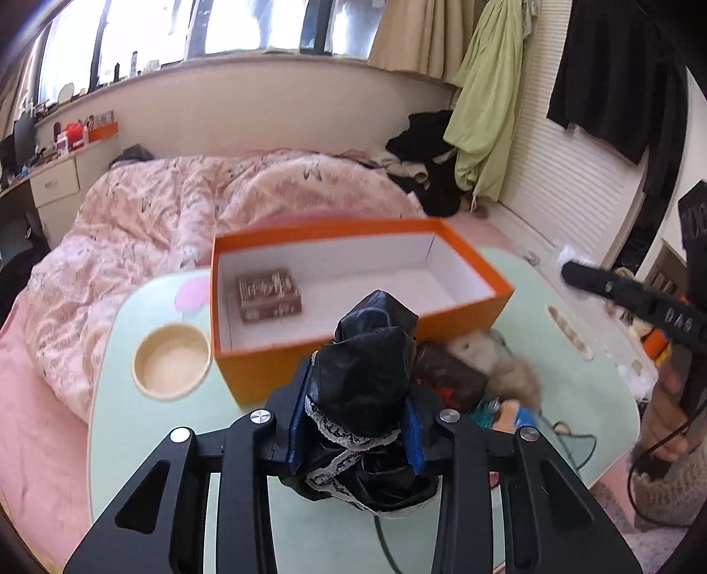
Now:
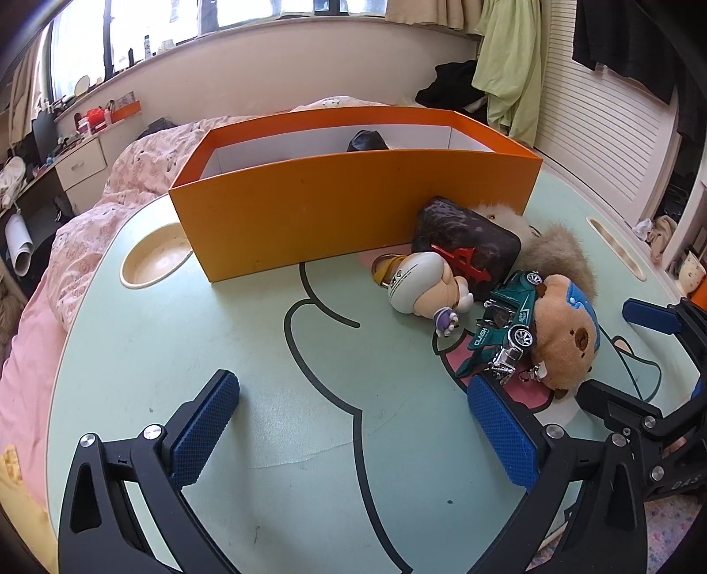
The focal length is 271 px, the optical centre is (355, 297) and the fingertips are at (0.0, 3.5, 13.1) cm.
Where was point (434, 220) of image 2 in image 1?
[425, 368]
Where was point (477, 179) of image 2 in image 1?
[459, 321]
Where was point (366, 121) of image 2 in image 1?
[361, 234]
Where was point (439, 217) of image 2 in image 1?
[428, 365]
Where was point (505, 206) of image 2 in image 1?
[477, 331]
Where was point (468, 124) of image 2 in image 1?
[451, 238]
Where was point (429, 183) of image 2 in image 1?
[423, 334]
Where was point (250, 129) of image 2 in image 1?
[254, 239]
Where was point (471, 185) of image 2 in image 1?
[453, 326]
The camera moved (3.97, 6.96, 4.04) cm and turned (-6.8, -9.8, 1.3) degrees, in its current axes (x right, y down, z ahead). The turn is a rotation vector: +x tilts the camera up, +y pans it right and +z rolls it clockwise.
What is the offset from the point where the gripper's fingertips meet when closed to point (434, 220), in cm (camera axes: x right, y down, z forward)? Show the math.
Match in image 1: (425, 368)
Lens distortion: too large to triangulate
Depth by eye ≈ 13.7 cm
Right of the camera ≈ 4.3 cm
Down from the camera ≈ -4.1 cm
Offset = (right, down, depth) - fingertips = (4.3, -4.1, 13.7) - (0.0, 3.5, 13.1) = (4.3, -7.6, 0.6) cm
Between the fingers? no
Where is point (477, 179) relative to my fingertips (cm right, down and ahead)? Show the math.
Match in image 1: (459, 321)
Lens distortion: too large to triangulate
Depth by eye ≈ 15.0 cm
Right of the camera ≈ 7.9 cm
Down from the camera ≈ -7.6 cm
Offset = (right, down, depth) - fingertips = (7.9, -7.6, 15.0) - (0.0, 3.5, 13.1) = (7.9, -11.1, 1.9) cm
Between the fingers? no
